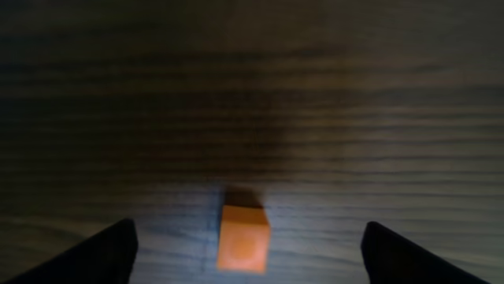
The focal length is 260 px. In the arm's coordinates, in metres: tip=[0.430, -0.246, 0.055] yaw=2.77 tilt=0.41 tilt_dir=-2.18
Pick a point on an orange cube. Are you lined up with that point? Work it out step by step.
Orange cube: pixel (246, 231)
Spot straight below the gripper: (239, 194)
Gap right in the picture ≈ 0.002 m
Gap up in the picture ≈ -0.012 m
Picture right, in the arm's axes = (cos(yaw), sin(yaw)) = (cos(2.77), sin(2.77)) = (-0.932, 0.363)
Picture up, in the arm's axes = (-sin(yaw), cos(yaw)) = (-0.363, -0.932)
Move = gap right × picture right + gap up × picture up = 0.002 × (-0.932, 0.363) + (-0.012) × (-0.363, -0.932) = (0.002, 0.012) m
New position = tip + move = (0.430, -0.246) + (0.002, 0.012) = (0.432, -0.234) m
Length of the move = √(0.002² + 0.012²) = 0.012 m
Lined up (within 0.02 m)? 0.012 < 0.02, so yes
